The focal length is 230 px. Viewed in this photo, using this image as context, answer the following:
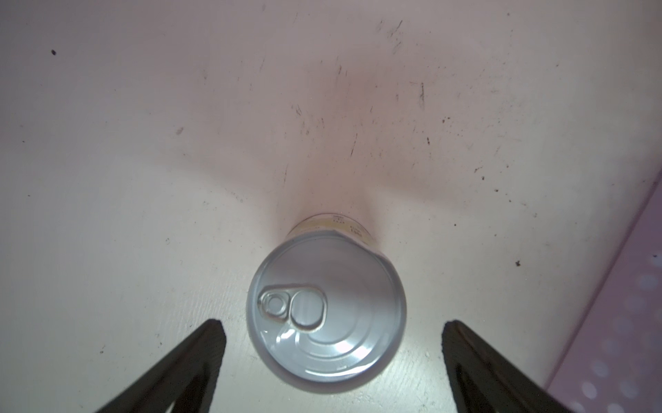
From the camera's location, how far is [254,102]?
0.533 ft

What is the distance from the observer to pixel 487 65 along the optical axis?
160 millimetres

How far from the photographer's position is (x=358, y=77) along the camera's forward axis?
16.1 cm

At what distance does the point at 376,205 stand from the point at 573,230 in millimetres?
143

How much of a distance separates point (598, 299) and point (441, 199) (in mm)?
131

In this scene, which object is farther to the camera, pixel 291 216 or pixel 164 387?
pixel 291 216

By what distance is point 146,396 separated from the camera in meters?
0.062

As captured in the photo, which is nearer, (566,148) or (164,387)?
(164,387)

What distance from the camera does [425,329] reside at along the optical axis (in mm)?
173

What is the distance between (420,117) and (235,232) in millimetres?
153

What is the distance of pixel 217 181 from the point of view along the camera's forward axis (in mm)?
166

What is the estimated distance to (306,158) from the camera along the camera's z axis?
0.165 meters

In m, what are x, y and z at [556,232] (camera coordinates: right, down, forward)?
(0.162, 0.020, 0.167)

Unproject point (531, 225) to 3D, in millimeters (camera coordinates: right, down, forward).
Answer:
(144, 15, 167)

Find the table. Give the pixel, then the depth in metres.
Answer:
(143, 178), 0.167 metres

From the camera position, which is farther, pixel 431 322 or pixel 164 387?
pixel 431 322

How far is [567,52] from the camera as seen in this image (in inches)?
6.26

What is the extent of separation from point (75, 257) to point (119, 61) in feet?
0.450
